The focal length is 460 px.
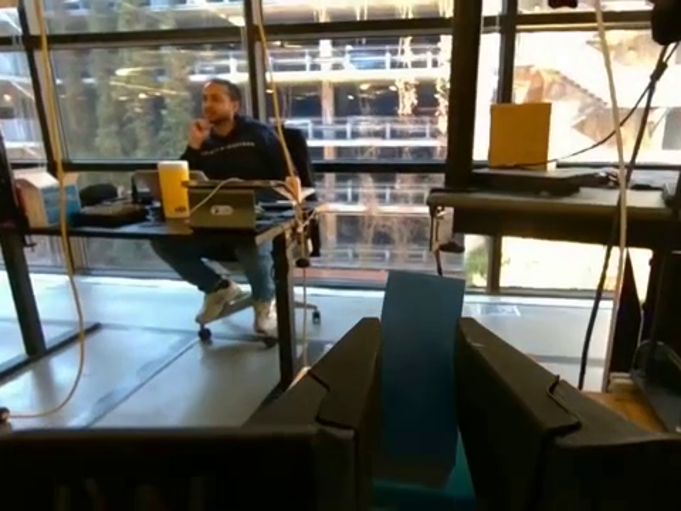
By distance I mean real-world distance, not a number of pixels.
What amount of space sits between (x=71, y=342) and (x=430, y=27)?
274.4cm

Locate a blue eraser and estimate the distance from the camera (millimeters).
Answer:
(416, 361), 104 millimeters

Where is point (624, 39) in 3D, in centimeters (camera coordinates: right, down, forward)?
(154.1, -117.4, 235.6)

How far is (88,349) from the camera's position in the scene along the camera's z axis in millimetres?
2541

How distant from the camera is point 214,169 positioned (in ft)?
7.347

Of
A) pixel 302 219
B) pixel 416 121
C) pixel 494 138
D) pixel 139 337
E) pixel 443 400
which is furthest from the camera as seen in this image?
pixel 416 121

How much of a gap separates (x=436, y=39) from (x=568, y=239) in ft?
8.061

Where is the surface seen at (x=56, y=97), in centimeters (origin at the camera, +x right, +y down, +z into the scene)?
(-193.4, -108.1, 329.5)

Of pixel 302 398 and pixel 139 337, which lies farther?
pixel 139 337

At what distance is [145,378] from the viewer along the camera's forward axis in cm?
221.7

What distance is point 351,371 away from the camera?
0.076m

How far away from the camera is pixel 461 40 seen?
0.720 m

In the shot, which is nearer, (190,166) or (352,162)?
(190,166)

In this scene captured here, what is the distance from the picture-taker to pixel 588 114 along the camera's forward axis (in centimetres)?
268.2

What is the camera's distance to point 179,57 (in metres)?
3.046

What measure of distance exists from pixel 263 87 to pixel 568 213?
2.666 metres

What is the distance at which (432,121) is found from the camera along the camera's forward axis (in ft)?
9.456

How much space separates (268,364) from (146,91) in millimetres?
2048
